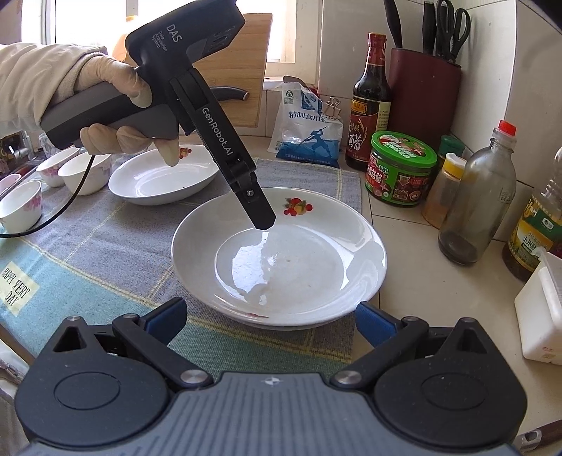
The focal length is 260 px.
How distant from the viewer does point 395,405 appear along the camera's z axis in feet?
0.139

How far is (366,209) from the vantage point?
33.7 centimetres

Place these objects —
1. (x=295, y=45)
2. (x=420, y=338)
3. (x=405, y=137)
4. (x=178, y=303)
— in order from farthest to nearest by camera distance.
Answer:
1. (x=295, y=45)
2. (x=405, y=137)
3. (x=178, y=303)
4. (x=420, y=338)

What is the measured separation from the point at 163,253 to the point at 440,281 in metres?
0.300

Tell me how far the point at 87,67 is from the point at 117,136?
7.1 cm

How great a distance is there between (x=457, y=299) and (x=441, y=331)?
19.3 centimetres

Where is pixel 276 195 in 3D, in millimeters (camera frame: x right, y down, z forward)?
(4, -51, 296)

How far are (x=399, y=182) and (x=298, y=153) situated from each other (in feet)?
0.601

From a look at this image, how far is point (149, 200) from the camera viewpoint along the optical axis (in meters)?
0.299

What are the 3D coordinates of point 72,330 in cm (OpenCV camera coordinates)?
(-7.1, 3.2, 6.8)

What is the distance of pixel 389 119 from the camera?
37.0 cm

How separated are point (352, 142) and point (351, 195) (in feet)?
0.386

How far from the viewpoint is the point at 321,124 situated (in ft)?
1.379

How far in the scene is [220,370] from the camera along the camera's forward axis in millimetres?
171

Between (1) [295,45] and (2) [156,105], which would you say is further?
(1) [295,45]

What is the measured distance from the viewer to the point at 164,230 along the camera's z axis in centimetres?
29.3

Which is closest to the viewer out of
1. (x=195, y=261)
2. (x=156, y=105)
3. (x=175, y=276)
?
(x=156, y=105)

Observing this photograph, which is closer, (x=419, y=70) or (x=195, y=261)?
(x=195, y=261)

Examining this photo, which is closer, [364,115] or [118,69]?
[118,69]

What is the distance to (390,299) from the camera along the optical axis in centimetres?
22.4

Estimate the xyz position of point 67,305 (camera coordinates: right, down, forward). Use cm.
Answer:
(-20.8, 6.6, 19.9)

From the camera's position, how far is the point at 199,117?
5.53 inches

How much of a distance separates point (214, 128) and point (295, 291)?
0.475 ft
